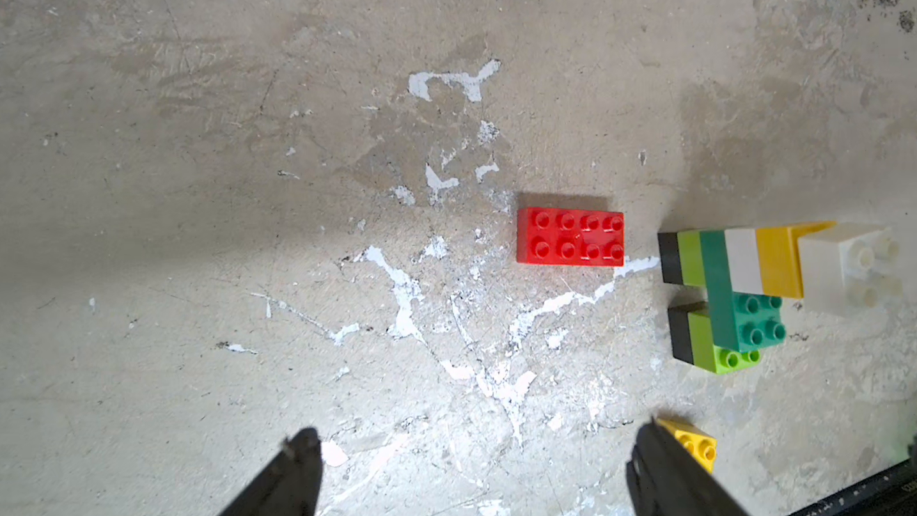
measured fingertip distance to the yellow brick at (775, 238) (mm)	185
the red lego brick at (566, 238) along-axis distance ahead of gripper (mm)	159
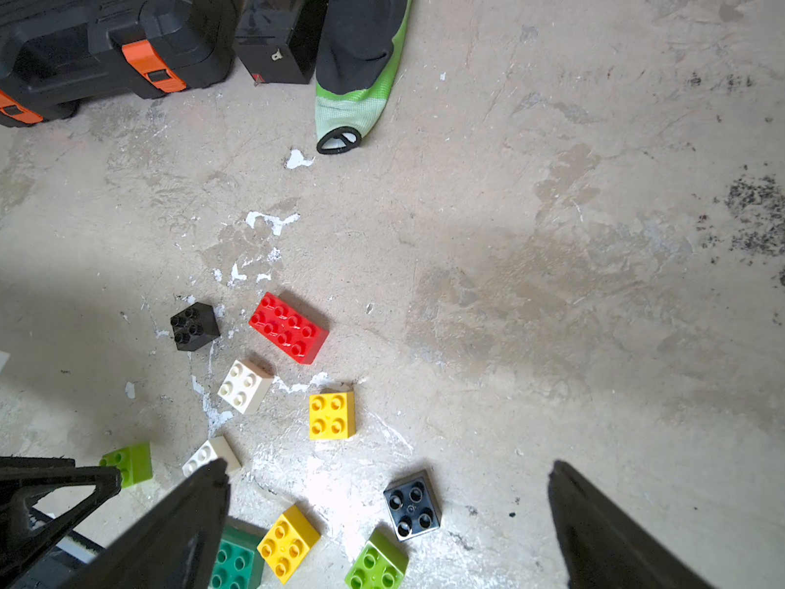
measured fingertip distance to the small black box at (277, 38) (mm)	373
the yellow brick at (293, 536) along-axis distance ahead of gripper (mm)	83
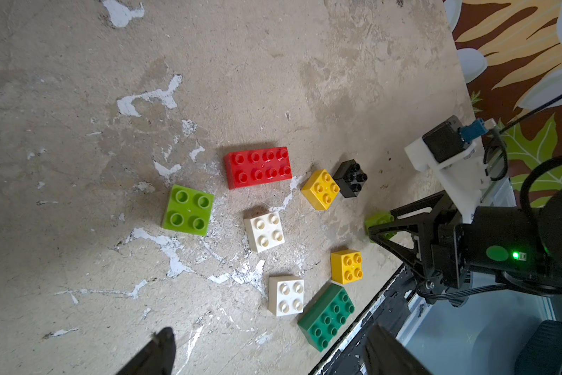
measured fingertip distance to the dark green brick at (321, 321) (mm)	185
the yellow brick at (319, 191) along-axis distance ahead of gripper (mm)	179
